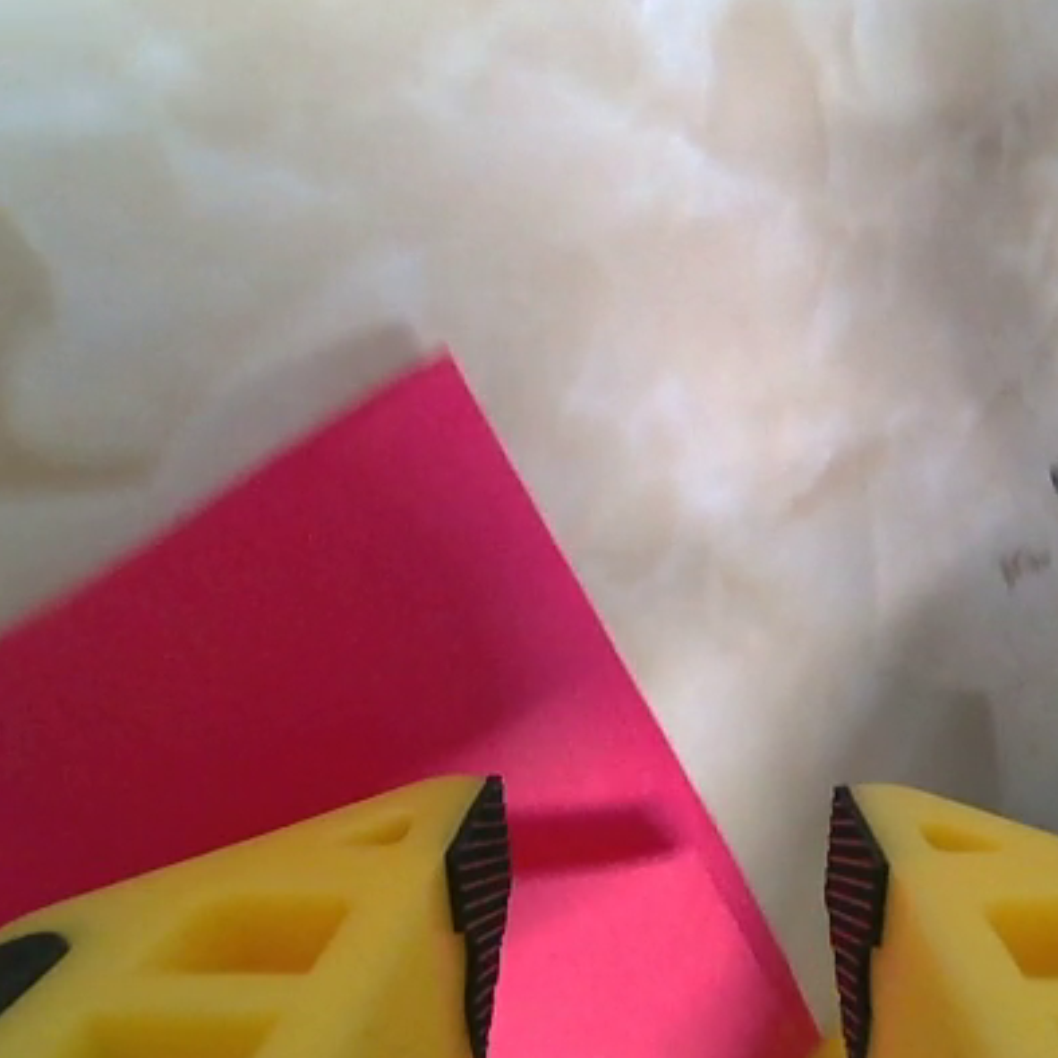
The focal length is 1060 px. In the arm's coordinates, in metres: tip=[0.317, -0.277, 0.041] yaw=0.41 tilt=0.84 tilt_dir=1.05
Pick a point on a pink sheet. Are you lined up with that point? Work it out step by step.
Pink sheet: pixel (366, 624)
Where the gripper would land if lowered vertically: (513, 767)
Offset right in the picture: about -0.017 m
Offset up in the picture: about 0.017 m
Picture right, in the arm's axes = (cos(yaw), sin(yaw)) = (cos(0.41), sin(0.41)) = (0.917, 0.399)
Picture up, in the arm's axes = (-sin(yaw), cos(yaw)) = (-0.399, 0.917)
Move = offset right * picture right + offset up * picture up = -0.017 * (0.917, 0.399) + 0.017 * (-0.399, 0.917) = (-0.022, 0.009) m
Goal = tip + move = (0.317, -0.277) + (-0.022, 0.009) = (0.295, -0.268) m
Length of the move = sqrt((-0.022)^2 + 0.009^2) = 0.024 m
Lined up (within 0.02 m)? 0.024 >= 0.02, so no
